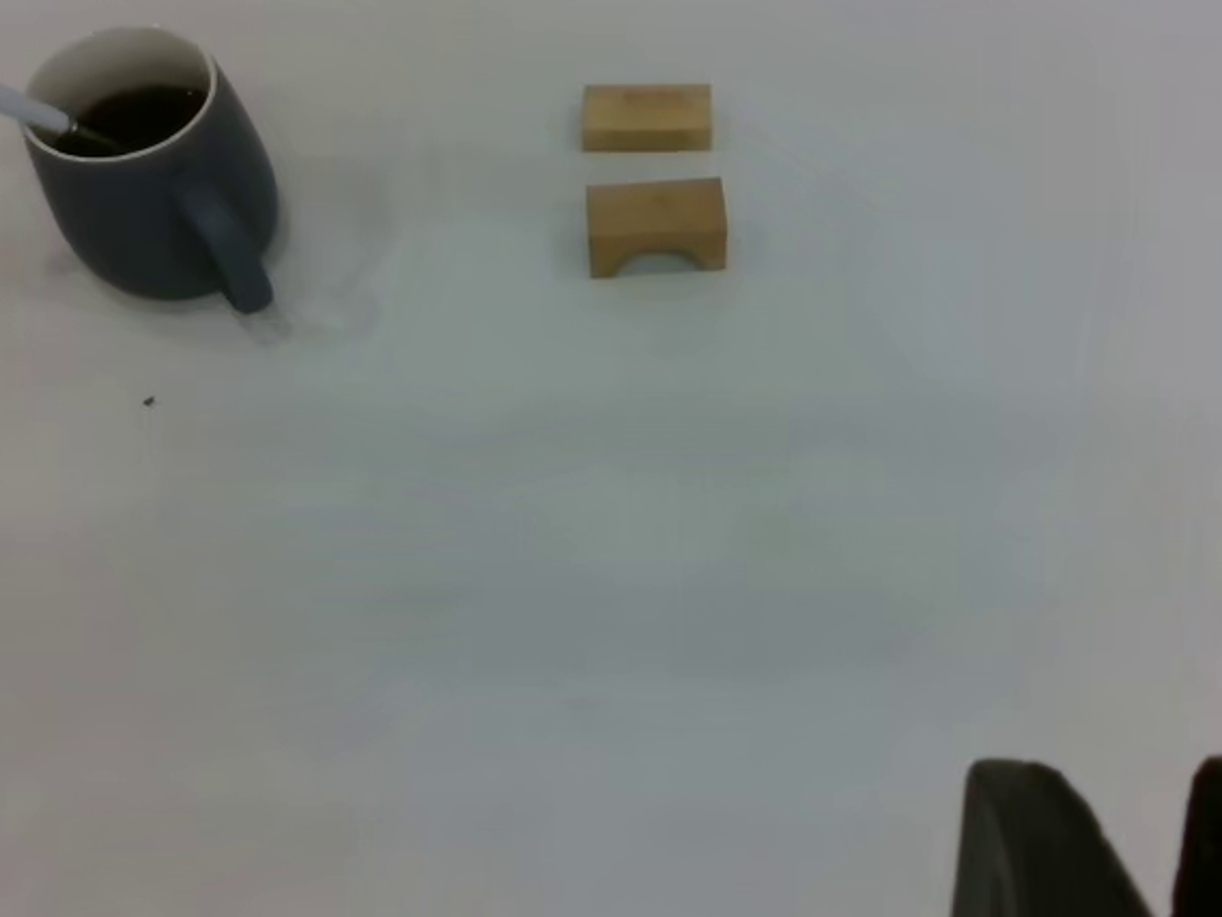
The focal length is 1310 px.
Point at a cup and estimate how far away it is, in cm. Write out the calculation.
Position in the image: (149, 173)
Endpoints: (59, 224), (257, 136)
Apparent span = √((257 - 59)² + (224 - 136)²) = 217 px
True span ≈ 9.2 cm
Distance = focal length · true span / apparent span = 1310 · 9.2 / 217 = 55.5 cm
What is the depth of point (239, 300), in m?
0.574
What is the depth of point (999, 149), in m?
0.636
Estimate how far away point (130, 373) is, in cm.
57.0
